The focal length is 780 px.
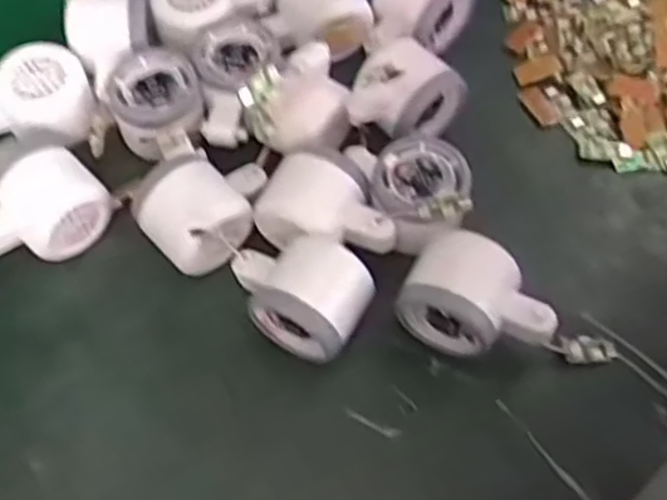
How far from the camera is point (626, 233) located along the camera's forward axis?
524mm

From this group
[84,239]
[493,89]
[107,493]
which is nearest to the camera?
[107,493]

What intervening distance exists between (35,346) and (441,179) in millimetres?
269

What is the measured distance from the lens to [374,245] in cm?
47.0

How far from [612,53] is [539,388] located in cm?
25.7

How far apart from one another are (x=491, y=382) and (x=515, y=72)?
24.0cm

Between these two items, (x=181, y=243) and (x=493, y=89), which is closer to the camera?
(x=181, y=243)

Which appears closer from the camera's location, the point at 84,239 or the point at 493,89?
the point at 84,239

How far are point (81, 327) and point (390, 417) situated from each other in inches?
7.77

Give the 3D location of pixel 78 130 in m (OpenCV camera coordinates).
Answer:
(-0.171, -0.080, 0.515)

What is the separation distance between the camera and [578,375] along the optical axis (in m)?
0.467

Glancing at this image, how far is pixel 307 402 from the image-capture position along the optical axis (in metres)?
0.461

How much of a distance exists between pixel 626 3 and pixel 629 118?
0.333 ft

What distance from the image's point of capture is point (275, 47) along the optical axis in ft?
1.687

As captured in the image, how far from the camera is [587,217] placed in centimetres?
52.7

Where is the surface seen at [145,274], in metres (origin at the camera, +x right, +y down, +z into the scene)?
(-0.119, 0.015, 0.488)

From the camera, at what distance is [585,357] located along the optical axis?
0.469m

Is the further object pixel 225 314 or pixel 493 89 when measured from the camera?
pixel 493 89

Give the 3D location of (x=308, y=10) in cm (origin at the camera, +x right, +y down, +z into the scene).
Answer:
(-1.8, -16.6, 54.1)

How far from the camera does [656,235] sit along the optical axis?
52.1 cm

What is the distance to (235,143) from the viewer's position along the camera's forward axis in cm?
51.1

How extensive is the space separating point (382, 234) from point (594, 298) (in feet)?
0.499

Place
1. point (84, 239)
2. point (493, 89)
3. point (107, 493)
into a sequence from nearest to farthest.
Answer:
point (107, 493)
point (84, 239)
point (493, 89)
